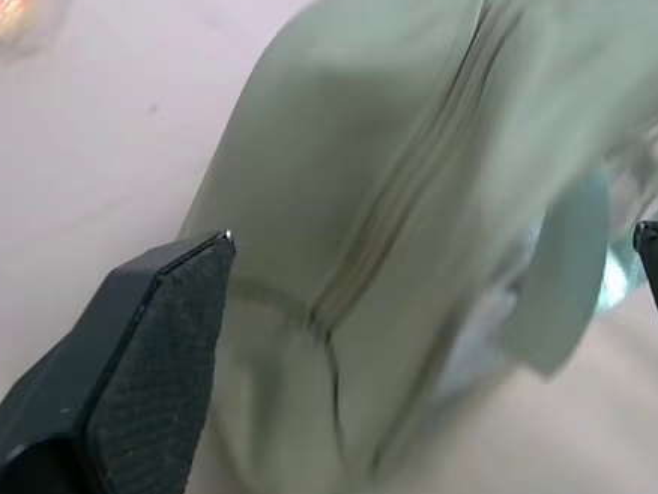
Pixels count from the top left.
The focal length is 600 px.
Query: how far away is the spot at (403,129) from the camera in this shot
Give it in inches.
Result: about 5.1 inches
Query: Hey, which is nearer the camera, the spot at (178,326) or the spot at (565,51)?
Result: the spot at (178,326)
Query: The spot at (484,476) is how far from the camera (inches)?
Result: about 9.0 inches
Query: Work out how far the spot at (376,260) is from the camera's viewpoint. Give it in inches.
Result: about 5.5 inches
